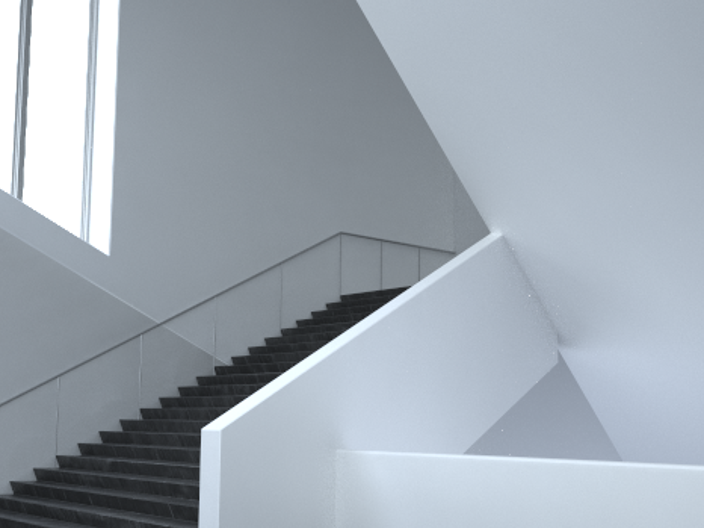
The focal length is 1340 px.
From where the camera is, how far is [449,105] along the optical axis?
14990 millimetres

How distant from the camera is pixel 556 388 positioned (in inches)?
922

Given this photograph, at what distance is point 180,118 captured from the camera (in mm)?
20706

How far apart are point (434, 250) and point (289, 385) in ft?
43.1

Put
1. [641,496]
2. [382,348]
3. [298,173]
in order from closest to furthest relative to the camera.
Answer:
[641,496] < [382,348] < [298,173]

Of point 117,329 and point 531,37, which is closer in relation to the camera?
point 531,37

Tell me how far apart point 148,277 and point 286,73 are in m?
4.78

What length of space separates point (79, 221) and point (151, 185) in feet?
4.06

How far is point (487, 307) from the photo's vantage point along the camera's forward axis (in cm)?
1630

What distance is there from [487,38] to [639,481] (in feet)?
16.7

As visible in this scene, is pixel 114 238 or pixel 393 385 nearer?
pixel 393 385

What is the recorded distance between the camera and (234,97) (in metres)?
21.7

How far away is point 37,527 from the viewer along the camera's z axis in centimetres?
1494

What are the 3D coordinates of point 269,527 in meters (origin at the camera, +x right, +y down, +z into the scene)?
(-0.75, 2.38, 12.26)

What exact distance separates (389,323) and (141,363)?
257 inches

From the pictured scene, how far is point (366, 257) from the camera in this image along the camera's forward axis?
23967mm

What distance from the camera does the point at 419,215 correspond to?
25265mm

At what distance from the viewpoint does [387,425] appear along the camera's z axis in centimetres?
1415

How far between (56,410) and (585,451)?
9079 millimetres

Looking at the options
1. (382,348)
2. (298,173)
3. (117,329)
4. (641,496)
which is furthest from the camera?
(298,173)

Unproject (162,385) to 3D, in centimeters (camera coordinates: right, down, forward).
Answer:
(-285, 181, 2005)

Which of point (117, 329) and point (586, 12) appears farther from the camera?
point (117, 329)

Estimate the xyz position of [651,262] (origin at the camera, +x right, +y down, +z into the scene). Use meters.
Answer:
(3.20, -0.03, 14.68)
